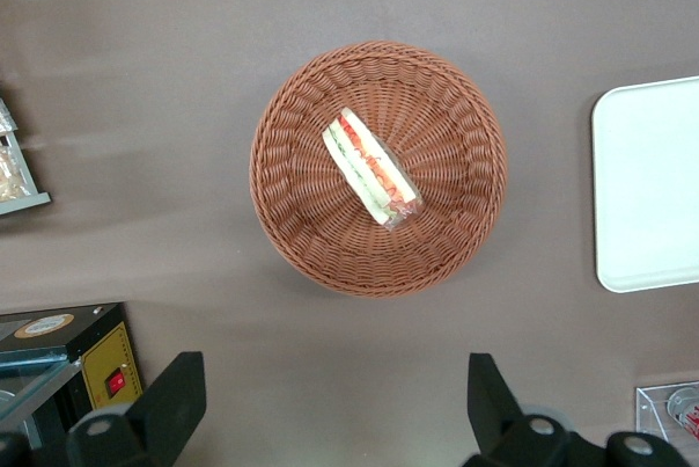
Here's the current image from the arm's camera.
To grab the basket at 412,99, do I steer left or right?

right

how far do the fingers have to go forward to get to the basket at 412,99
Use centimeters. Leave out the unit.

39.4

